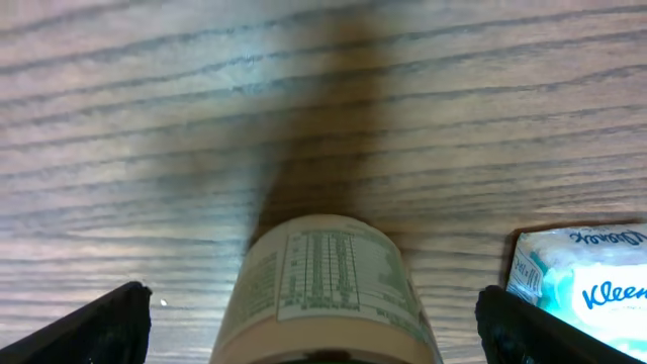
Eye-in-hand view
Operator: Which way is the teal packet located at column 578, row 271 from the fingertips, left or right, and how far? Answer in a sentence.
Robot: With respect to the gripper tips, the lateral displacement of the teal packet located at column 578, row 271 is 83 millimetres right.
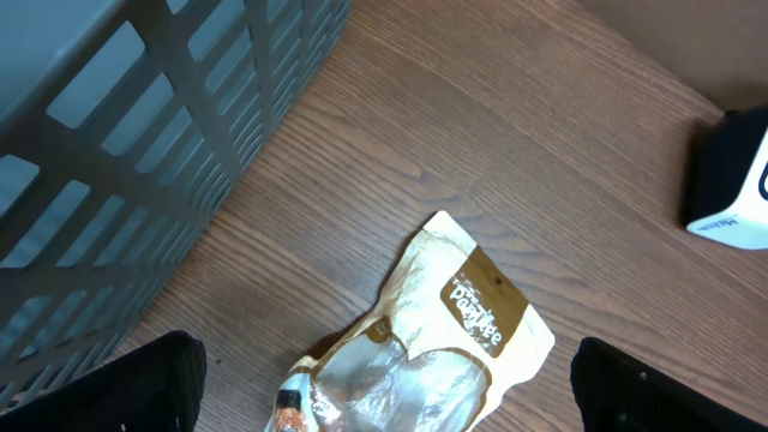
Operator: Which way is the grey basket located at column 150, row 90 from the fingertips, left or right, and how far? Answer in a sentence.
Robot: With respect to the gripper tips, the lateral displacement of the grey basket located at column 150, row 90 is 65 millimetres left.
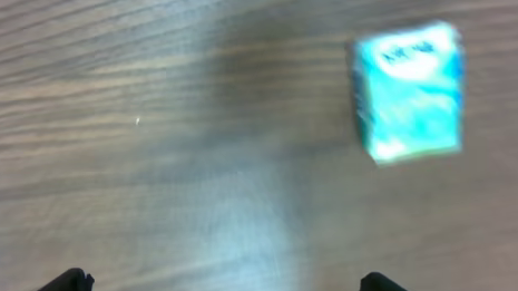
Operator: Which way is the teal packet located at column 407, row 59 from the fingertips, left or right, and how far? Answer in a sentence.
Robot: With respect to the gripper tips, the lateral displacement of the teal packet located at column 407, row 59 is 95 millimetres right.
